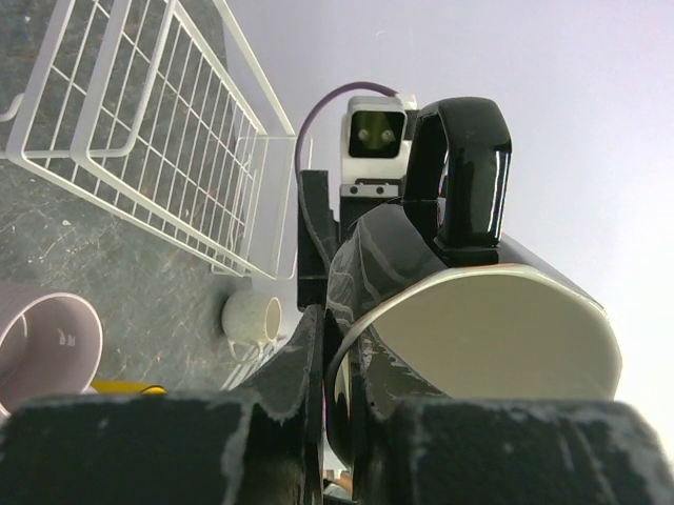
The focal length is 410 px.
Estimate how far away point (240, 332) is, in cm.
69.0
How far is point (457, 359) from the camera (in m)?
0.169
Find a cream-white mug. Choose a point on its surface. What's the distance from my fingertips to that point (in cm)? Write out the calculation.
Where the fingertips would meet: pixel (336, 305), depth ≈ 14.9 cm
Cream-white mug: pixel (254, 317), depth ≈ 68.4 cm
Ahead = object depth − fingertip depth = 68.4 − 14.9 = 53.5 cm
Right of the fingertips ≈ -14.6 cm
Down from the fingertips ≈ 9.0 cm
Distance = √(ahead² + right² + down²) = √(53.5² + (-14.6)² + 9.0²) = 56.2 cm
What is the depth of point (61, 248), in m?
0.389
